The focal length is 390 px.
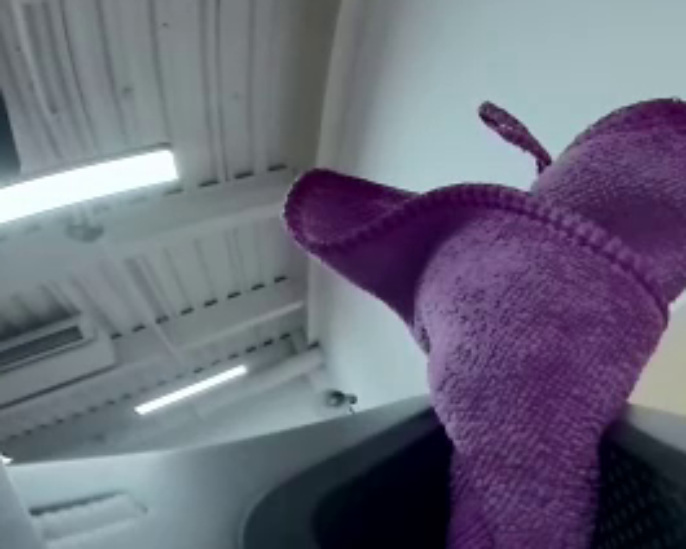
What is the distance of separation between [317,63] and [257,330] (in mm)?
3609

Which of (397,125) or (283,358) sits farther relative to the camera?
(283,358)

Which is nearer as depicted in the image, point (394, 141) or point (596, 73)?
point (596, 73)

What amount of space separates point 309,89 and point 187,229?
1.220 meters

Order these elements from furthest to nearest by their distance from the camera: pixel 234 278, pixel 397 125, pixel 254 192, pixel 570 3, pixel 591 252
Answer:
pixel 234 278 > pixel 254 192 > pixel 397 125 > pixel 570 3 > pixel 591 252

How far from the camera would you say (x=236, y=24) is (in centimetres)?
189.6

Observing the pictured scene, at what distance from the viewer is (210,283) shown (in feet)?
12.738

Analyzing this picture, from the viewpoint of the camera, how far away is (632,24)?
583mm

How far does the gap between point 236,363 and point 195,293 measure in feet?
5.746

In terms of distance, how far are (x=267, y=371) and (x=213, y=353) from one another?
679 mm

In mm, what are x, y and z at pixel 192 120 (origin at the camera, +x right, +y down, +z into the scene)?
(-916, -842, 2331)

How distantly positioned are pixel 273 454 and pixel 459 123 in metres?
1.391

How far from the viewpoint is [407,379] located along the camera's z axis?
2874 mm

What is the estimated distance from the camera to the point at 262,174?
295.9cm

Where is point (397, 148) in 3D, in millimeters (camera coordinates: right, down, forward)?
(222, -567, 1756)

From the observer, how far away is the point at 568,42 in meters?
0.762

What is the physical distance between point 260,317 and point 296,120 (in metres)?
2.266

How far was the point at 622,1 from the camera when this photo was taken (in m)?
0.582

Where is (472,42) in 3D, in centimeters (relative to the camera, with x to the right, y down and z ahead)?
(36.1, -74.2, 108.4)

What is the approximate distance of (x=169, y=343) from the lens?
4.030 metres

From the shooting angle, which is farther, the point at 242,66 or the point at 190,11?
the point at 242,66

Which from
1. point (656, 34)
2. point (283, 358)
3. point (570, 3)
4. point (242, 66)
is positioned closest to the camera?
point (656, 34)

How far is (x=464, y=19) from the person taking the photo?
1.078 metres
